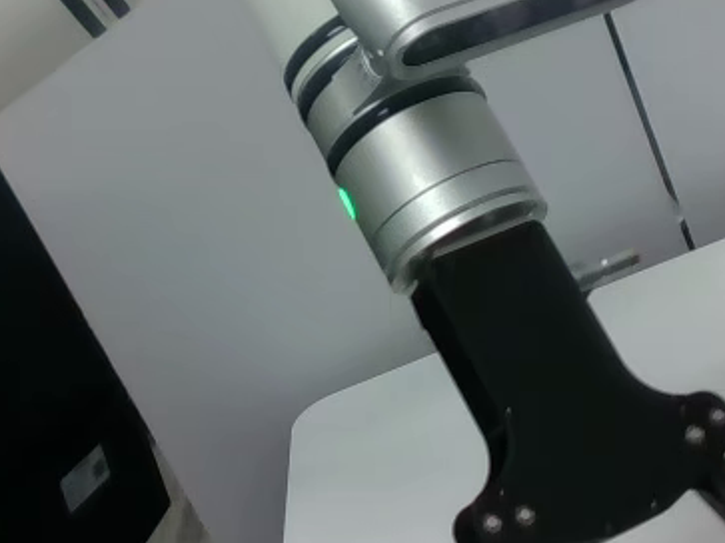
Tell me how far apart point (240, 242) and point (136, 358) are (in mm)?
114

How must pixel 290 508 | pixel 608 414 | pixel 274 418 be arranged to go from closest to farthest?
pixel 608 414 → pixel 290 508 → pixel 274 418

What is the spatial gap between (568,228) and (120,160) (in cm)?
30.2

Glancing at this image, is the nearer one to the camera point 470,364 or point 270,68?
point 470,364

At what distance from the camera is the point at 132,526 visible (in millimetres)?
984

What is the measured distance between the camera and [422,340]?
839 mm

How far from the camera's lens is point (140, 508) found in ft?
3.258

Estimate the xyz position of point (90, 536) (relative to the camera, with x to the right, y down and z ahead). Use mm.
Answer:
(-211, 205, 944)

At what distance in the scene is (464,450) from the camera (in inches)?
27.23

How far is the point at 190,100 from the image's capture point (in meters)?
0.770

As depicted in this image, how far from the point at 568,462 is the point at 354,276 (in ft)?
1.500

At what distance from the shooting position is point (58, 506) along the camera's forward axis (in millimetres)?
917

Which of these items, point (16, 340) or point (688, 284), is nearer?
point (688, 284)

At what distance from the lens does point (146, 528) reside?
998 mm

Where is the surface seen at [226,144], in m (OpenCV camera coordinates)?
(-0.088, -0.082, 0.781)

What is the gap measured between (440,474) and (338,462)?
0.279 feet

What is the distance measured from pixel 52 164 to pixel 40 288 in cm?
15.4

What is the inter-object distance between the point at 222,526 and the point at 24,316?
21.3cm

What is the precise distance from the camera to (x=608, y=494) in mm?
371

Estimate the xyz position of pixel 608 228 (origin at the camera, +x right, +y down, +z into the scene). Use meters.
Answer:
(0.166, -0.029, 0.822)

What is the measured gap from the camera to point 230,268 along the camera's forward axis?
0.815m

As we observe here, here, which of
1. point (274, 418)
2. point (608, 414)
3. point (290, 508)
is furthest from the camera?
point (274, 418)

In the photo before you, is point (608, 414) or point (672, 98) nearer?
point (608, 414)
